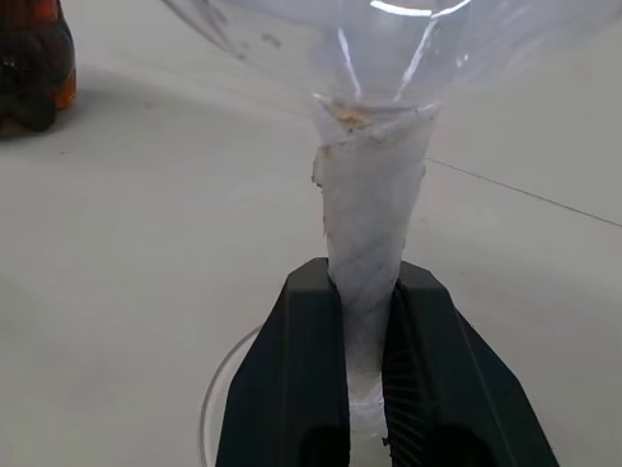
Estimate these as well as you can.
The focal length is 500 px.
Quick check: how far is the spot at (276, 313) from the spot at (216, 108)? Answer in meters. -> 0.179 m
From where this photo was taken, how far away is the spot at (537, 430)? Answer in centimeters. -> 6.1 cm
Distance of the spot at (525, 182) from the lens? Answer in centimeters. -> 18.8 cm
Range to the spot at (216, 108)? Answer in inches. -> 9.1 in
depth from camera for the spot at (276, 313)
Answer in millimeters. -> 72 mm
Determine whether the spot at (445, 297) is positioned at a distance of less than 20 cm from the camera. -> yes
